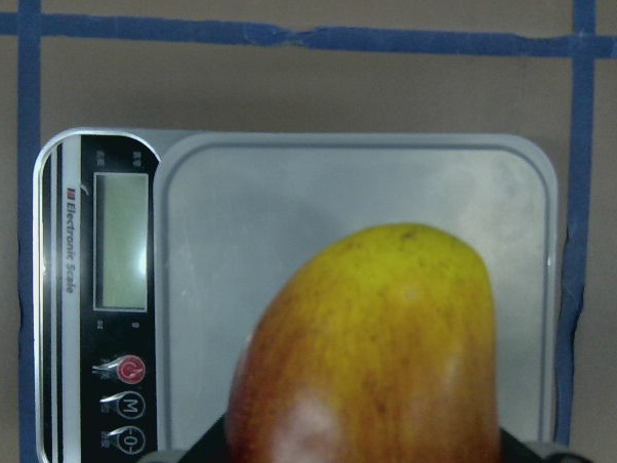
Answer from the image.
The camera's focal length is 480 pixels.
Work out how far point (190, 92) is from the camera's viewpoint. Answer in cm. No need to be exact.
roughly 21 centimeters
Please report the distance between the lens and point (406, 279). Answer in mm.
roughly 123 millimeters
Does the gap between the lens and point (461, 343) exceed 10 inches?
no
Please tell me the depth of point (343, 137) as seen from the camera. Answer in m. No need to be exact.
roughly 0.17 meters
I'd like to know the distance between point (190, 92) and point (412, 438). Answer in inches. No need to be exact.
roughly 7 inches
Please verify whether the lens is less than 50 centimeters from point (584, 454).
yes
